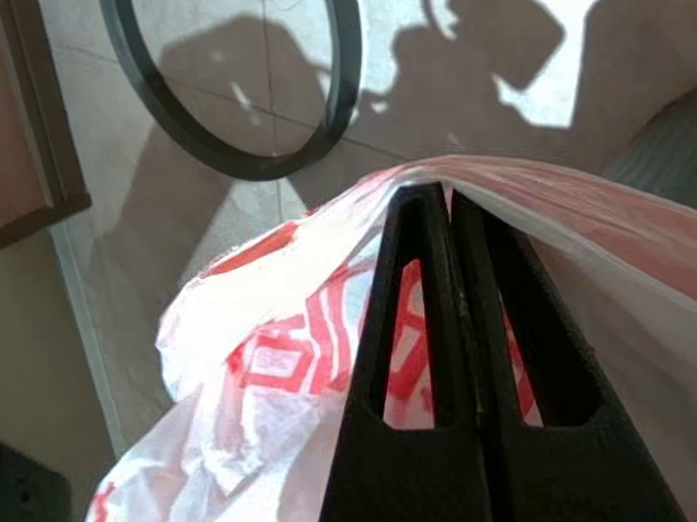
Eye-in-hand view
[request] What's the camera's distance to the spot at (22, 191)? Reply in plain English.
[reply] 31.6 in.
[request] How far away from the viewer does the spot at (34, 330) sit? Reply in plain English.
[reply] 36.3 in or so.
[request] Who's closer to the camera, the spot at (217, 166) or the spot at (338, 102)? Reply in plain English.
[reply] The spot at (338, 102) sits closer.
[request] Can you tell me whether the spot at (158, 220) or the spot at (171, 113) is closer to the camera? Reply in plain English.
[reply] That's the spot at (171, 113).
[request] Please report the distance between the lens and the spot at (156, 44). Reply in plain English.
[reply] The camera is 24.9 in from the spot at (156, 44).
